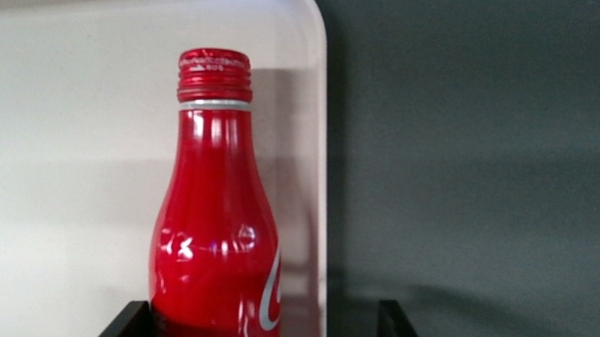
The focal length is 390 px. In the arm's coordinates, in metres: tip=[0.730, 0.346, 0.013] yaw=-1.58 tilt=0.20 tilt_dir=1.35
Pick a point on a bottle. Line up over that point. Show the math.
Bottle: at (215, 257)
Going straight down, the gripper lands at: (260, 308)
Offset right in the image ≈ -0.007 m
Offset up in the image ≈ 0.029 m
Image right, in the arm's axes = (cos(yaw), sin(yaw)) = (cos(-1.58), sin(-1.58)) = (-0.009, -1.000)
Image up, in the arm's axes = (-sin(yaw), cos(yaw)) = (1.000, -0.009)
Move = offset right × image right + offset up × image up = -0.007 × (-0.009, -1.000) + 0.029 × (1.000, -0.009) = (0.029, 0.007) m
New position = tip + move = (0.730, 0.346) + (0.029, 0.007) = (0.759, 0.353) m
Length of the move = √(0.029² + 0.007²) = 0.030 m
Already lined up (within 0.02 m)? 0.030 ≥ 0.02, so no
